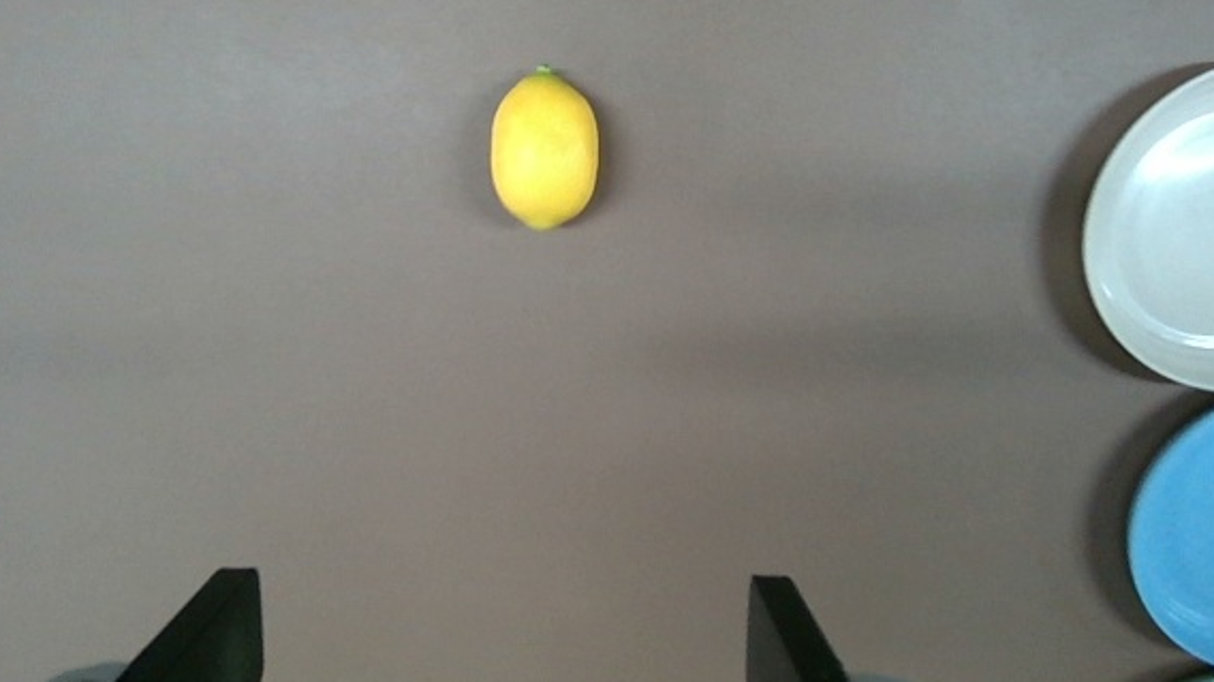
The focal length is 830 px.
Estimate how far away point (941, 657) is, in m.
0.571
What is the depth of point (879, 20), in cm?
49.5
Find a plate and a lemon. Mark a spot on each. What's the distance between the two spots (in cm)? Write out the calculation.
Plate: at (1161, 206), depth ~ 50.0 cm
Lemon: at (543, 137), depth ~ 46.1 cm
Gap in the image plane ~ 37.7 cm
Depth gap = 50.0 - 46.1 = 3.9 cm
Total distance = sqrt(gap in the image plane**2 + depth gap**2) = sqrt(37.7**2 + 3.9**2) = 37.9 cm
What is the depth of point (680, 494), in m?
0.556
